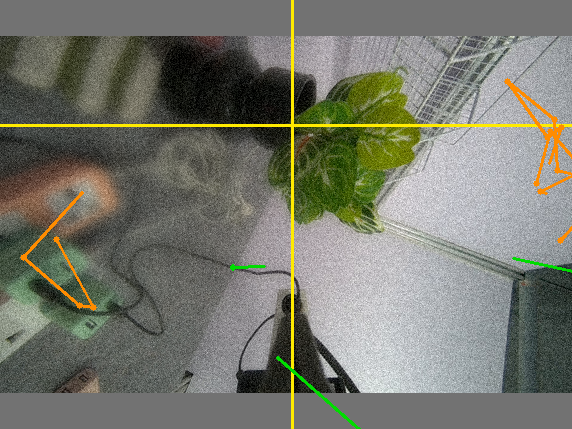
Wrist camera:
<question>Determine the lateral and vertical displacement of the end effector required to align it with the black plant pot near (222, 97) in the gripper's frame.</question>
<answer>left: 7.5 cm and up: 9.4 cm</answer>
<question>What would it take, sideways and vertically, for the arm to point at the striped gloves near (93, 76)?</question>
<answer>left: 17.6 cm and up: 10.9 cm</answer>
